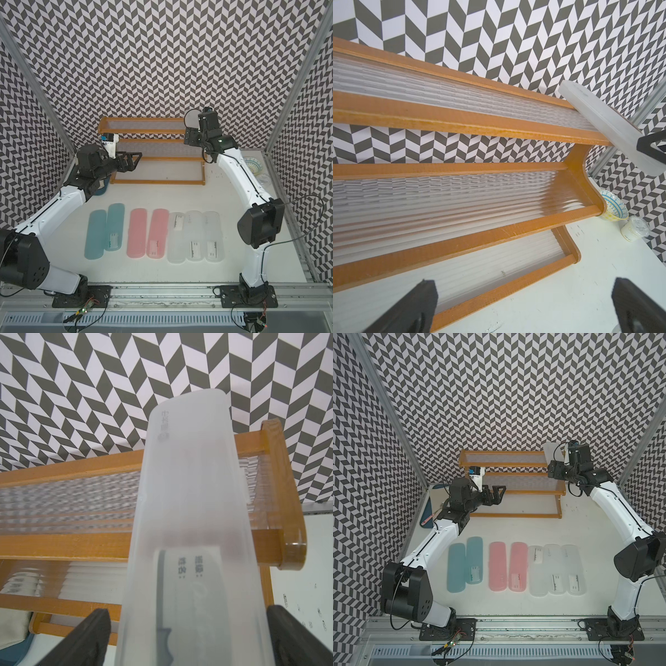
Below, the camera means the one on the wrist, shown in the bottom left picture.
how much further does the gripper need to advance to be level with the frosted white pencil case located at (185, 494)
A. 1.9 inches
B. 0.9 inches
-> A
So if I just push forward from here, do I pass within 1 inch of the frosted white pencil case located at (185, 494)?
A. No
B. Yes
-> A
